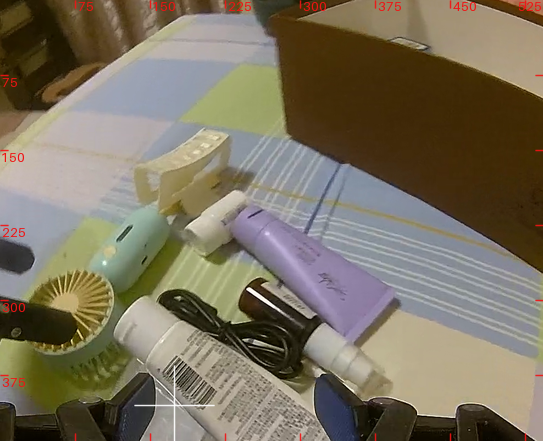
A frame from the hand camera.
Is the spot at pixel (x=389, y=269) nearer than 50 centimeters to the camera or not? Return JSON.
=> {"value": true}
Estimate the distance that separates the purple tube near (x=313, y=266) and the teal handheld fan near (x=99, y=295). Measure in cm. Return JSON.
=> {"value_cm": 12.7}
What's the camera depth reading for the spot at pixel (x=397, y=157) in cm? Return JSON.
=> {"value_cm": 29.7}
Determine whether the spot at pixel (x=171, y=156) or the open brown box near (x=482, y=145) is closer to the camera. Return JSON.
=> {"value": "open brown box near (x=482, y=145)"}
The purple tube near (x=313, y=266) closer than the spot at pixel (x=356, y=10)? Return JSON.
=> {"value": true}
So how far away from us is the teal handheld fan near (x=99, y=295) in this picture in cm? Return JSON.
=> {"value_cm": 22.1}
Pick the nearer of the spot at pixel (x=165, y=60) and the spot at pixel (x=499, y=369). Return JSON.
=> {"value": "spot at pixel (x=499, y=369)"}
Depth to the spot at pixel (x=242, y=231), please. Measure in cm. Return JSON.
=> {"value_cm": 26.8}
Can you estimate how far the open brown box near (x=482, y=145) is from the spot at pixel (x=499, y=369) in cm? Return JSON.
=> {"value_cm": 13.6}
